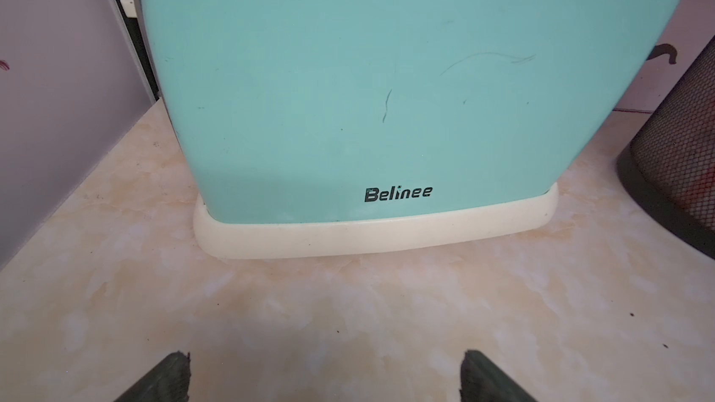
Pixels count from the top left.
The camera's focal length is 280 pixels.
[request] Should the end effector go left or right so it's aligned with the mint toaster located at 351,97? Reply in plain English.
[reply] In the photo, the mint toaster located at 351,97 is found to the right of the gripper.
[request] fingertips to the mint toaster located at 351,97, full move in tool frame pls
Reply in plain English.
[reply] The fingertips will meet the mint toaster located at 351,97 after a gripper-frame move of 0.014 meters right, 0.072 meters up and 0.077 meters forward.
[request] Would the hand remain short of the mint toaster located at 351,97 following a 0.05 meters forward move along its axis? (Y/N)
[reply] Y.
